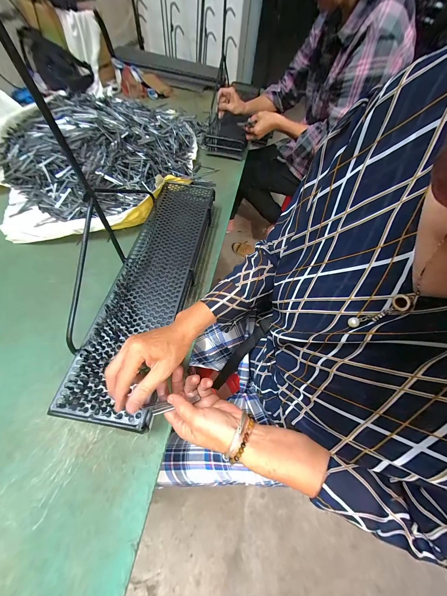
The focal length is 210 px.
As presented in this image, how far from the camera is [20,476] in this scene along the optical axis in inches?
12.87

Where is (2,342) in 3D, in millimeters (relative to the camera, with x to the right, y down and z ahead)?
(-453, 92, 438)

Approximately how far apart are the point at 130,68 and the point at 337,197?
160.2cm

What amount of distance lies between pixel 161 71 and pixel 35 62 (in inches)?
23.58

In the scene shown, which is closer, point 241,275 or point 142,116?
point 241,275

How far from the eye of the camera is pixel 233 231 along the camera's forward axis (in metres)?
1.544

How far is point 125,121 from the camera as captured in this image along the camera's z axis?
2.505ft

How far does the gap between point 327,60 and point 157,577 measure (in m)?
1.745

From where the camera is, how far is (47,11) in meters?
0.964

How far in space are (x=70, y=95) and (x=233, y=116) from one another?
1.884 ft

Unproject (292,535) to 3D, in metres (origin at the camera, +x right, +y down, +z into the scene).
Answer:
(0.244, 0.835, 0.753)

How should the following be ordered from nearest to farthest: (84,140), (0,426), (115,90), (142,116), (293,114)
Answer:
(0,426) → (84,140) → (142,116) → (293,114) → (115,90)

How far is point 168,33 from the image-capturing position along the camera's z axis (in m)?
1.489

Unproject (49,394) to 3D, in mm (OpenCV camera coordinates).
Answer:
(-311, 173, 383)

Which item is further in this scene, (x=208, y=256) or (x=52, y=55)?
(x=52, y=55)

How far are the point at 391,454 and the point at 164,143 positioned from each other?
102.7 centimetres

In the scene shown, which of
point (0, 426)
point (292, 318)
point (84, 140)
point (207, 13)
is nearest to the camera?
point (292, 318)

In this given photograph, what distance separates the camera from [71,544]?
0.294 m

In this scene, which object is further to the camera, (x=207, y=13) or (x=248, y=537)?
(x=207, y=13)

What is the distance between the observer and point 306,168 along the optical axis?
900 mm

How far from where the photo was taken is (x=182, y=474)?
416 millimetres

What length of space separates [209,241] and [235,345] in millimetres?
304

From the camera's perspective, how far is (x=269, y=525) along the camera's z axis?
76.5 centimetres
